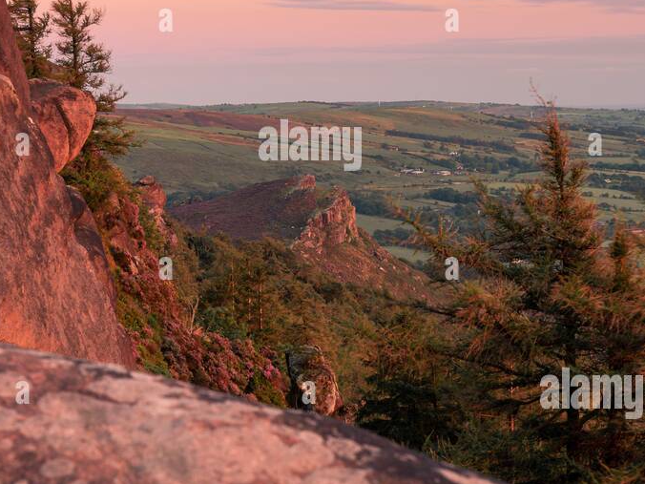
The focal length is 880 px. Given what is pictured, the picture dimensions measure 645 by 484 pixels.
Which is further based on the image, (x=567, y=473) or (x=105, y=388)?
(x=567, y=473)

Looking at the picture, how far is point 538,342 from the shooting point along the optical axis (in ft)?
75.8

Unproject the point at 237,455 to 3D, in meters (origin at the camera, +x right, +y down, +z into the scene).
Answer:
(-0.39, 0.98, 4.11)

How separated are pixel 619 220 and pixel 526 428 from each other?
6250 millimetres

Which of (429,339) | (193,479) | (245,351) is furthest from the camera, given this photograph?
(245,351)

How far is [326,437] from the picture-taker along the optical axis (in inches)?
169

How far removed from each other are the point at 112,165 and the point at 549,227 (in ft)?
89.4

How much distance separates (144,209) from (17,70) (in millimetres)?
29897

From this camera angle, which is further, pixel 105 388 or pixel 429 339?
pixel 429 339

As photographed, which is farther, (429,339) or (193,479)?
(429,339)

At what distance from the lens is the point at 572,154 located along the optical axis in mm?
25717

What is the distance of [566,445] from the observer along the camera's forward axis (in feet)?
73.3

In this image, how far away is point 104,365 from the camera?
190 inches

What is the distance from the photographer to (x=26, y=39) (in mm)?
45698

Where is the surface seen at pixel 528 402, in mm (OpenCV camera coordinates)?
(5343, 4152, 23321)

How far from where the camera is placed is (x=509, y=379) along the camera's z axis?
24308mm

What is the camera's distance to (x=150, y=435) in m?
4.18

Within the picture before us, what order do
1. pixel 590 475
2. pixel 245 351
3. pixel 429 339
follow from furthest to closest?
pixel 245 351 → pixel 429 339 → pixel 590 475

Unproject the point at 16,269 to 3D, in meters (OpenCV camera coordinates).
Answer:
(-6.42, 0.58, 18.49)

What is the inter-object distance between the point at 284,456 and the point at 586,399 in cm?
1894

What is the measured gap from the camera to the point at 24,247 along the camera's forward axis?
19.3 metres

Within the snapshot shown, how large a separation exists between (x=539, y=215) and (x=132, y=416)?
21.5 metres

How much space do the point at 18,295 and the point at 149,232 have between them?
32471 millimetres
